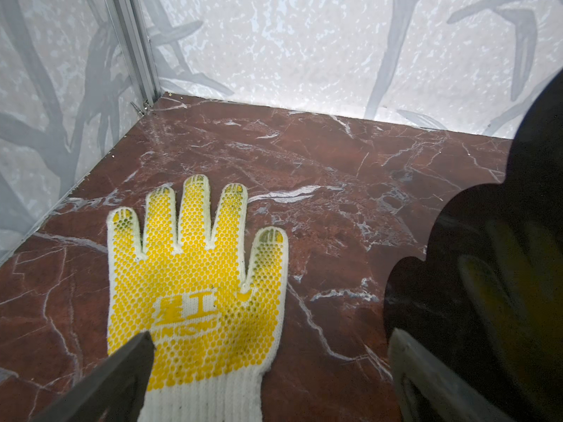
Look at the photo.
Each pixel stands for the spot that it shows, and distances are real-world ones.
How distant is pixel [12, 363] from pixel [247, 151]? Roughly is fine.
Approximately 26 cm
depth of pixel [247, 151]
Roughly is fine.
Approximately 30 cm
depth from camera for pixel [114, 388]
Roughly is fine.
Approximately 7 cm
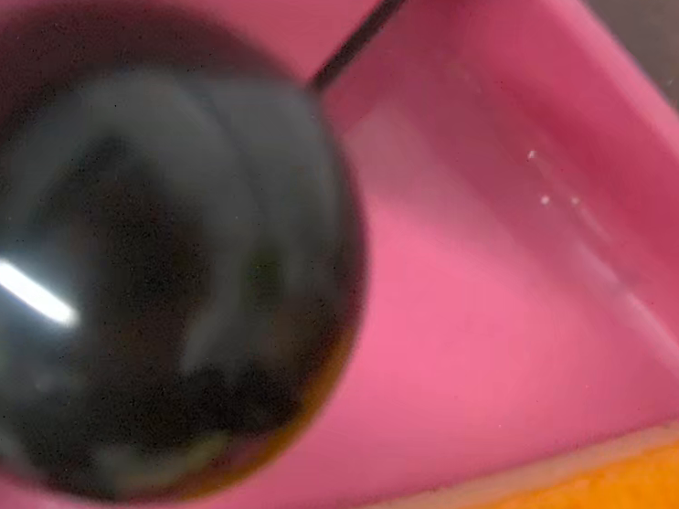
How distant is pixel [430, 193] from pixel [559, 30]? Roughly is fine.
Approximately 4 cm
depth of pixel [472, 62]
Roughly is fine.
Approximately 13 cm
depth from camera for pixel [380, 381]
Roughly is fine.
Approximately 13 cm
